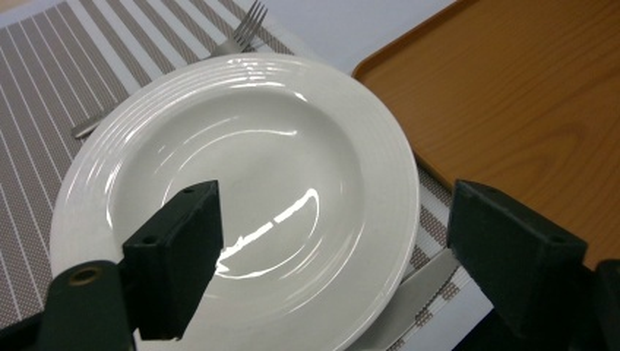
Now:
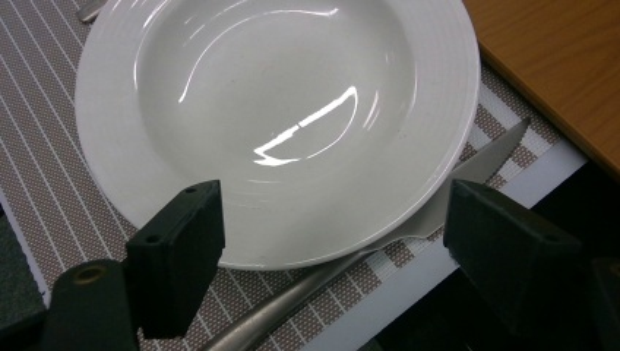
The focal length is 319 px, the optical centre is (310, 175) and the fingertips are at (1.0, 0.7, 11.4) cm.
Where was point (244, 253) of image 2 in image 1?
out of view
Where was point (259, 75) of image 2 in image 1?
[229, 187]
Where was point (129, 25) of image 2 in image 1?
[114, 146]
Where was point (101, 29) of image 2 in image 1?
[95, 143]
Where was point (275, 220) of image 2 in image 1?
[230, 340]
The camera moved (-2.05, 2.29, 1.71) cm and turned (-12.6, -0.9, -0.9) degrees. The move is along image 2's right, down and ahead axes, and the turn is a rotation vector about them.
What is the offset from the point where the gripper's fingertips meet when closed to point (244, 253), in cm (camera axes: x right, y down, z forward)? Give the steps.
Same point in image 1: out of view, so can't triangulate
Estimated depth ≈ 14.2 cm
Right of the camera = (x − centre x) × depth / focal length = (244 − 310) × 14.2 / 319 = -2.9 cm
Down from the camera = (y − centre y) × depth / focal length = (253 − 175) × 14.2 / 319 = 3.5 cm
Offset = (right, down, depth) − fingertips = (-2.9, 3.5, 14.2) − (1.0, 0.7, 11.4) = (-3.9, 2.8, 2.8) cm
Between the fingers? no
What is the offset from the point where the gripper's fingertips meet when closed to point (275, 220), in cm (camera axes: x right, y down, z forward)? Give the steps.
Same point in image 1: (230, 340)
Lens distortion: small
Without the rotation = (230, 340) rotated by (12.6, 0.9, 0.9) degrees = (240, 257)
Disparity in y = 257 − 220 = 37 px
Pixels from centre = 257 − 175 = 82 px
Depth = (focal length × move down − pixels from centre × move ahead) / disparity = (319 × 2.29 − 82 × 1.71) / 37 = (730.51 − 140.22) / 37 = 590.29 / 37 = 16.0 cm
Right of the camera = (x − centre x) × depth / focal length = (275 − 310) × 16.0 / 319 = -1.8 cm
Down from the camera = (y − centre y) × depth / focal length = (220 − 175) × 16.0 / 319 = 2.3 cm
Offset = (right, down, depth) − fingertips = (-1.8, 2.3, 16.0) − (1.0, 0.7, 11.4) = (-2.8, 1.6, 4.6) cm
Between the fingers? no
